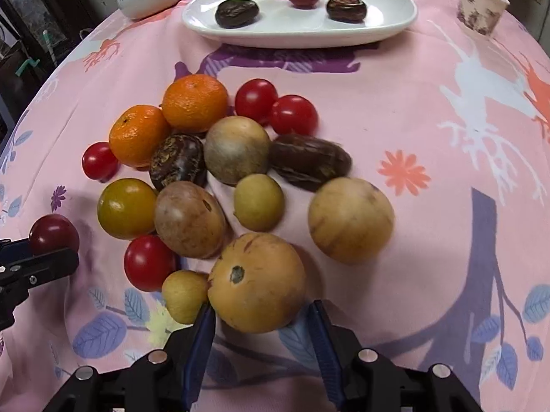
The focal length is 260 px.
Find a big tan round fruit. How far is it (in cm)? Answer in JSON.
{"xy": [258, 276], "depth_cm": 10.2}
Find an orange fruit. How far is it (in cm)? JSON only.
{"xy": [140, 130], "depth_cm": 14.1}
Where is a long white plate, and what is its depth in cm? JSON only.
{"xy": [281, 24], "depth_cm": 18.7}
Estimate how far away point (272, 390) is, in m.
0.12
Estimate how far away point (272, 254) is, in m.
0.11
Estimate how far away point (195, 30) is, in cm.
16.6
